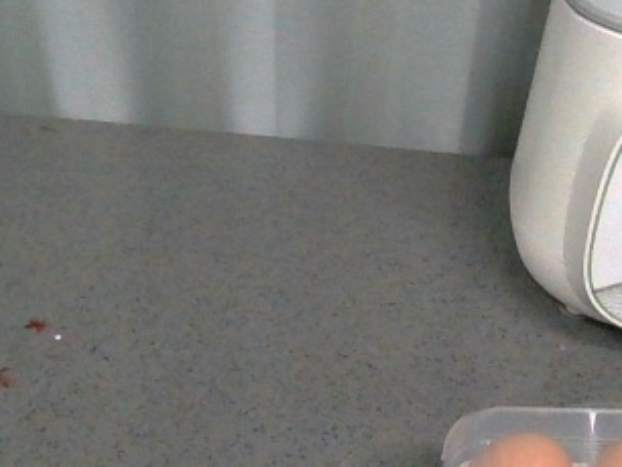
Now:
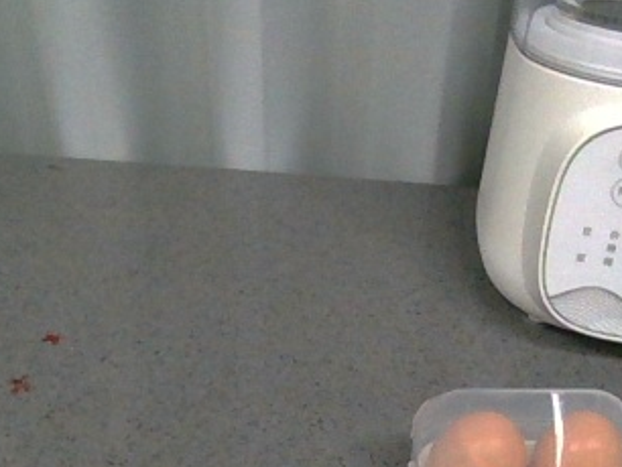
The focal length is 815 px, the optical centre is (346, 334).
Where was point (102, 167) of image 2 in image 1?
[100, 129]
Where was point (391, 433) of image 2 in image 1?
[414, 443]
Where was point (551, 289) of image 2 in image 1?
[597, 281]
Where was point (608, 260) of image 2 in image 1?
out of view
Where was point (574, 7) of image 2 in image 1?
out of view
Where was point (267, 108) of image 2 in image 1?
[279, 68]
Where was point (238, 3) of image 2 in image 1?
out of view
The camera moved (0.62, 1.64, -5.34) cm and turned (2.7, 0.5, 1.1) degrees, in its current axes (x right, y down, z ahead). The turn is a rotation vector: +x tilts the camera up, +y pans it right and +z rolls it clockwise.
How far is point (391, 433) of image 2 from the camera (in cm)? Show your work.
Match in image 1: (414, 443)
Lens distortion: small
Without the rotation = (414, 443) rotated by (-2.7, -0.5, -1.1) degrees = (410, 481)
Shift in y = 481 - 433 = 48 px
Pixels from centre = 481 - 334 = 147 px
Depth = (focal length * move down - pixels from centre * move ahead) / shift = (815 * 1.64 - 147 * (-5.34)) / 48 = (1336.6 - (-784.98)) / 48 = 2121.58 / 48 = 44.2 cm
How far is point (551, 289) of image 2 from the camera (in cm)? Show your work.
Match in image 1: (597, 281)
Lens distortion: small
Without the rotation = (597, 281) rotated by (-2.7, -0.5, -1.1) degrees = (588, 315)
Shift in x = 588 - 551 = 37 px
Pixels from centre = 588 - 346 = 242 px
Depth = (focal length * move right - pixels from centre * move ahead) / shift = (815 * 0.62 - 242 * (-5.34)) / 37 = (505.3 - (-1292.28)) / 37 = 1797.58 / 37 = 48.6 cm
